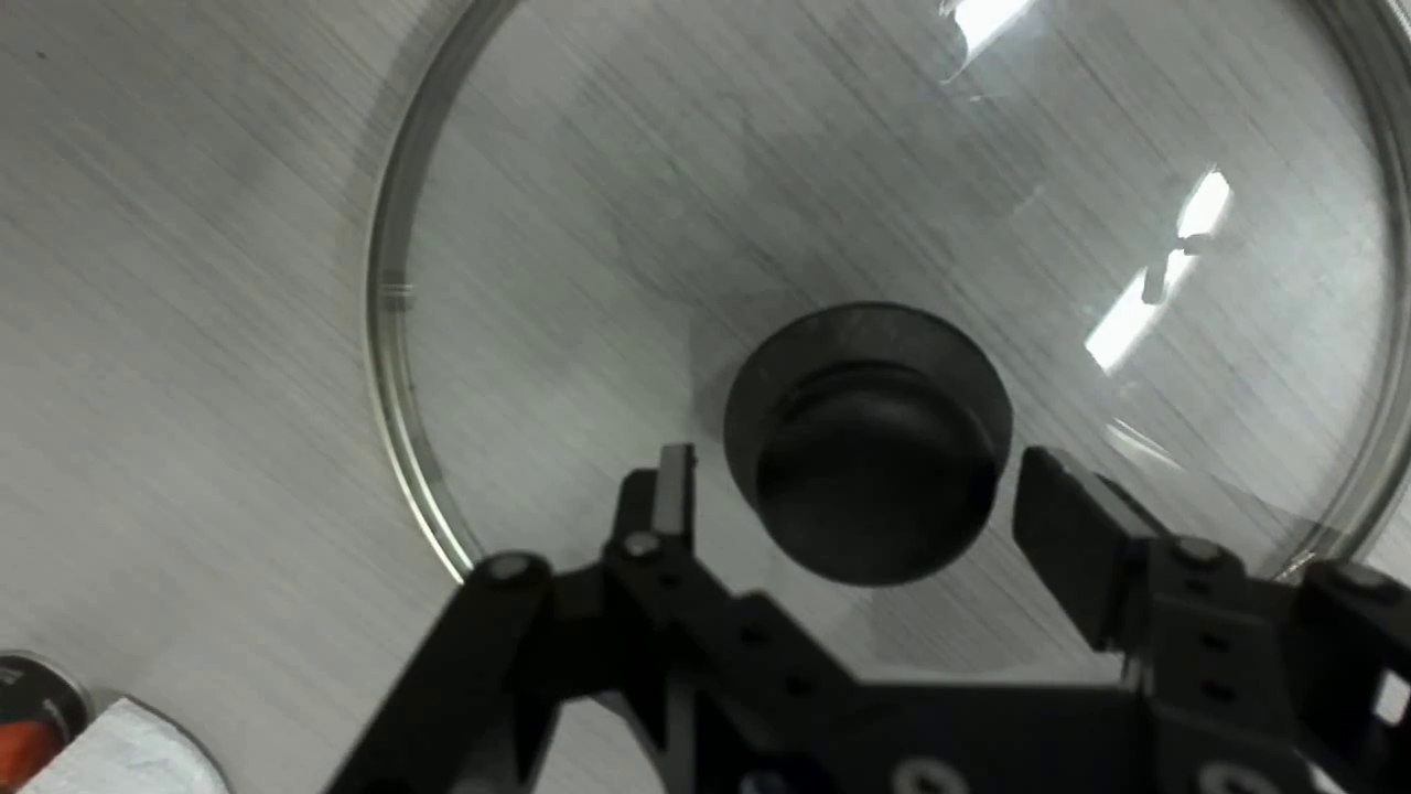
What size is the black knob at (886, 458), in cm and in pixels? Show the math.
Actual size: about 5.9 cm
Edges: (797, 321), (952, 559)
Size in the image = sqrt((952 - 797)^2 + (559 - 321)^2) = 284 px
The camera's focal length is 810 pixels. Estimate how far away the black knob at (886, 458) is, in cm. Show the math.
Distance from the camera = focal length * actual size / size in the image = 810 * 5.9 / 284 = 16.8 cm
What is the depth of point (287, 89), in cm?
19.2
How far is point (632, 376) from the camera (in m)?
0.211
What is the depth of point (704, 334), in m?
0.204
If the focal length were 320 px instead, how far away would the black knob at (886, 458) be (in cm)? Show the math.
Distance from the camera = focal length * actual size / size in the image = 320 * 5.9 / 284 = 6.6 cm
